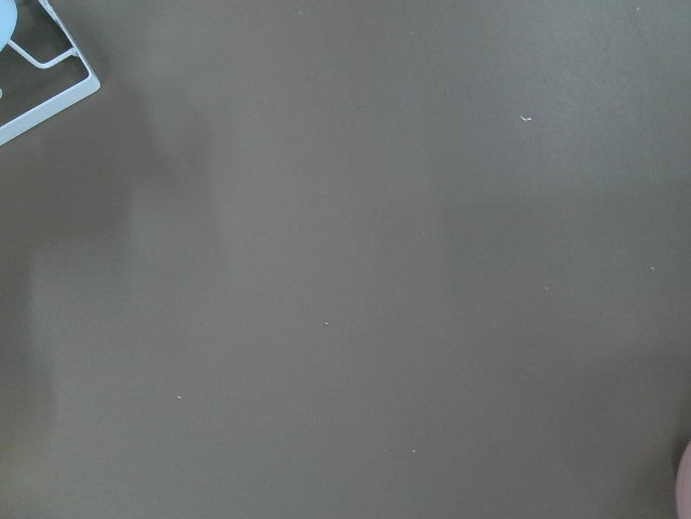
From the viewpoint of this photo, the spot at pixel column 112, row 34 is 36.3 cm away.
The 3D distance between the spot at pixel column 45, row 145 and the spot at pixel column 523, row 350 comes to 35.0 cm.
The camera's distance to the spot at pixel column 523, row 350 comes out to 32.5 cm.
The spot at pixel column 632, row 368 is at a depth of 32.5 cm.
The spot at pixel column 284, row 370 lies at a distance from the spot at pixel column 274, row 20 of about 25.1 cm.
Comparing how far the spot at pixel column 284, row 370 and the spot at pixel column 274, row 20 are from the camera, the farther is the spot at pixel column 274, row 20.
In the real scene, the spot at pixel column 112, row 34 and the spot at pixel column 632, row 368 are separated by 42.6 cm, point to point.
The estimated depth of the spot at pixel column 45, row 145 from the camera is 34.5 cm.
